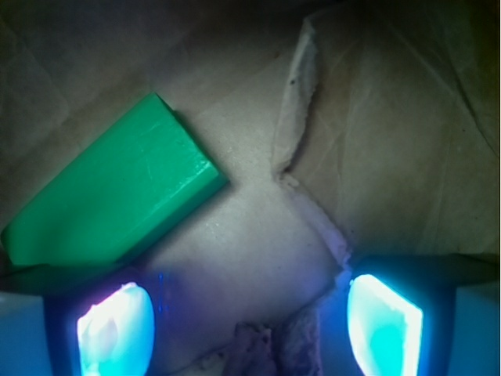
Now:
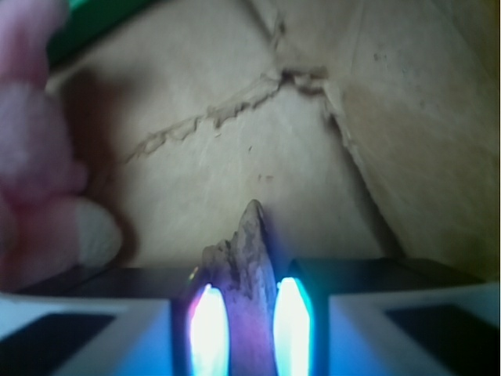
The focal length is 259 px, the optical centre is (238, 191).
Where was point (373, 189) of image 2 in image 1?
moved
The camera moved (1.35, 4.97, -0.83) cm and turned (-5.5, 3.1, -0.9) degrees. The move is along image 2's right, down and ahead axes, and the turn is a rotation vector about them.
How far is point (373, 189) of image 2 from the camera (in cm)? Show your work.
Same point in image 1: it moved, so can't triangulate
Depth by eye ≈ 6.7 cm
